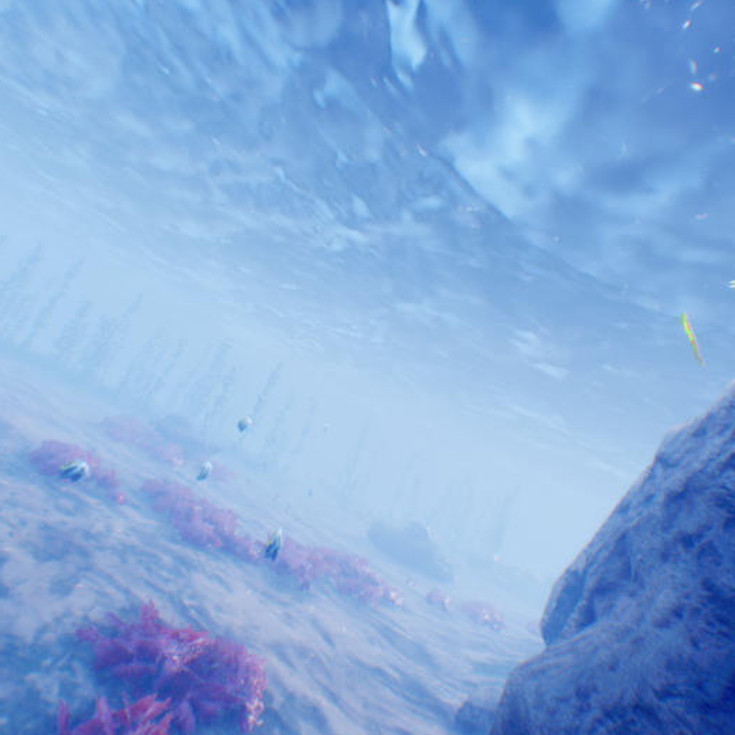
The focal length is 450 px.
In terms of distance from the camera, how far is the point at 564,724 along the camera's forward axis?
5.32 meters

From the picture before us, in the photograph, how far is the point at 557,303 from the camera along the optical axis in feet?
62.0

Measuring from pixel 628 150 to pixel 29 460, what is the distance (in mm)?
16608

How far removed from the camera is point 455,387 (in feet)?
127

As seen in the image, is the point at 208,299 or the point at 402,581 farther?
the point at 208,299

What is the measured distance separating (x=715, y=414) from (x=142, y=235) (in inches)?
1552

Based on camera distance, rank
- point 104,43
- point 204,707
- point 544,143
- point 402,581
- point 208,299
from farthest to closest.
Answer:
point 208,299
point 402,581
point 104,43
point 544,143
point 204,707

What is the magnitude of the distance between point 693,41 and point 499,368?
22236 mm

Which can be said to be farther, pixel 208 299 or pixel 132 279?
pixel 132 279

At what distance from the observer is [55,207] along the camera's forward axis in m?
39.7

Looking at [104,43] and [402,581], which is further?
[402,581]

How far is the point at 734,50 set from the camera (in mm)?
8112

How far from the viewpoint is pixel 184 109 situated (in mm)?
16435

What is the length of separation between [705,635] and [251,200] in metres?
21.7

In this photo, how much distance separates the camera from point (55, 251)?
65595 millimetres

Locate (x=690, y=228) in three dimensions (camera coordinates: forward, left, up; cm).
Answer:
(1242, -849, 373)

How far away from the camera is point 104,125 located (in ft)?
66.8

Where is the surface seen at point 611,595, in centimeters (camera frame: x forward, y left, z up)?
(720, -354, -331)

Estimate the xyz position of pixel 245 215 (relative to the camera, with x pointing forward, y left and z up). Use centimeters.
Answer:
(2349, 661, 823)

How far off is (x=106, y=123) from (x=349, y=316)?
18.5 meters

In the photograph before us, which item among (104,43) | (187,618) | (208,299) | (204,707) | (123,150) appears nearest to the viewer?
(204,707)

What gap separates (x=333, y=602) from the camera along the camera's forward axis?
12.5m

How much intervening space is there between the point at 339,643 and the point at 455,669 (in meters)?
3.36
